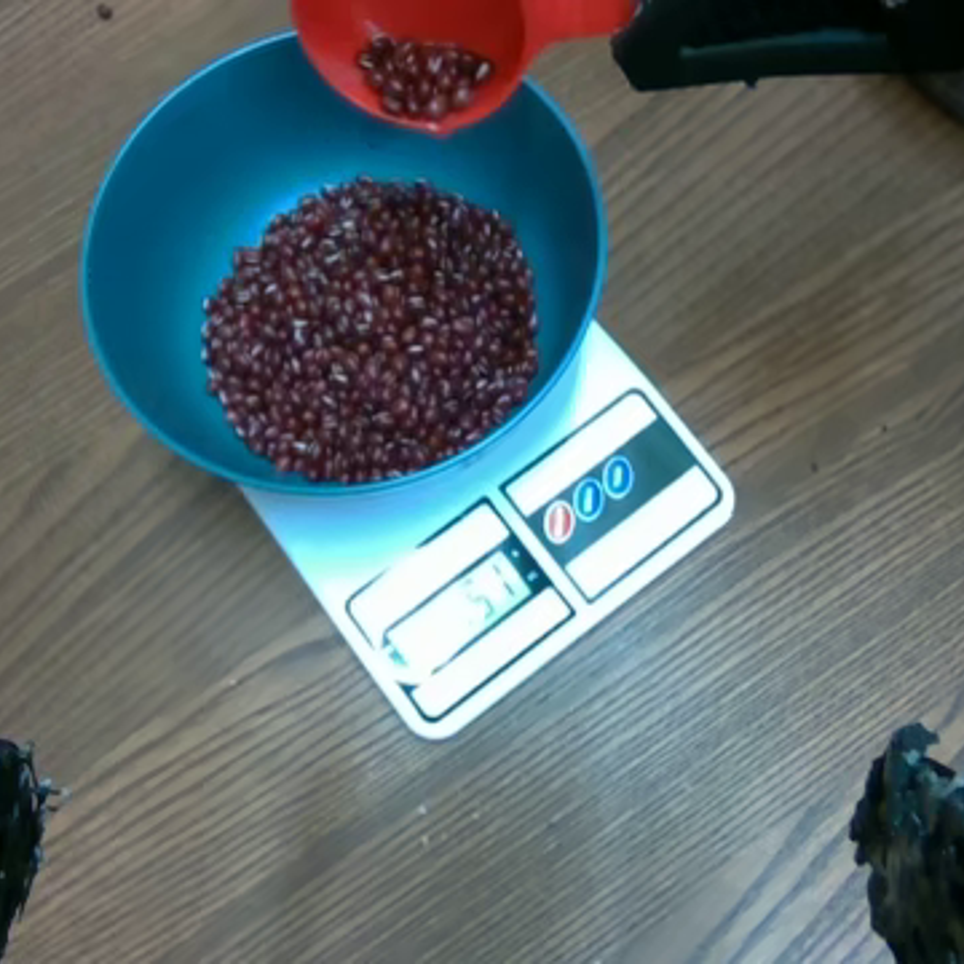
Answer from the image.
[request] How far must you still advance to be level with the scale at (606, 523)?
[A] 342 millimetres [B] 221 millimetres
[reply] B
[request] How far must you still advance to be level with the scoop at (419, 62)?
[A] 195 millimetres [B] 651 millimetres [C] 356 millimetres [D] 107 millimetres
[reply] A
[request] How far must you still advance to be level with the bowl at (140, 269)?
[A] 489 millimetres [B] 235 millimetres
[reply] B
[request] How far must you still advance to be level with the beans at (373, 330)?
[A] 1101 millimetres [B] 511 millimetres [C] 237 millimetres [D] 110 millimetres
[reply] C
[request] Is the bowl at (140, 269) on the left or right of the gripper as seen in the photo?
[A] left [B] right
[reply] A
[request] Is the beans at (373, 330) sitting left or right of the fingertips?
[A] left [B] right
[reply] A
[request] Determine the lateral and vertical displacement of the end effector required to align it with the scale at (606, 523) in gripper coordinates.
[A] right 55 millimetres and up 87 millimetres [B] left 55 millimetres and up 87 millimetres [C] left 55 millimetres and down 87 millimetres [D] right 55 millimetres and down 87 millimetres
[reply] D
